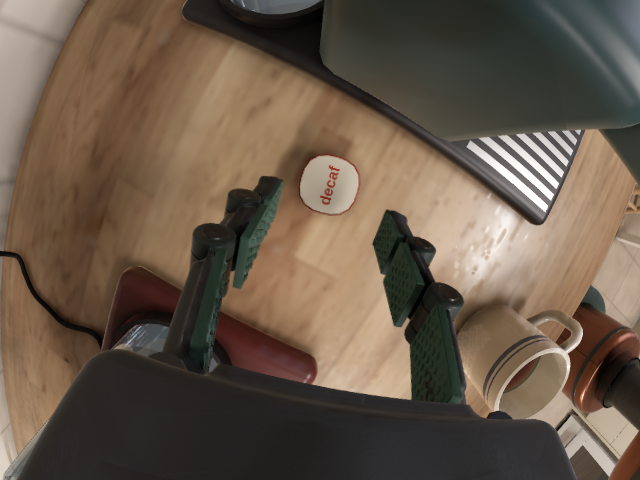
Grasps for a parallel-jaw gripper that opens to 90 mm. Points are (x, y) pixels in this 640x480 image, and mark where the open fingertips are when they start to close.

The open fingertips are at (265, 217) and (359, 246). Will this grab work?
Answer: No

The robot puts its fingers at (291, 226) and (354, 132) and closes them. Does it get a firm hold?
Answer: Yes

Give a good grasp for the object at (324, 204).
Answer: [[297, 214], [358, 152]]

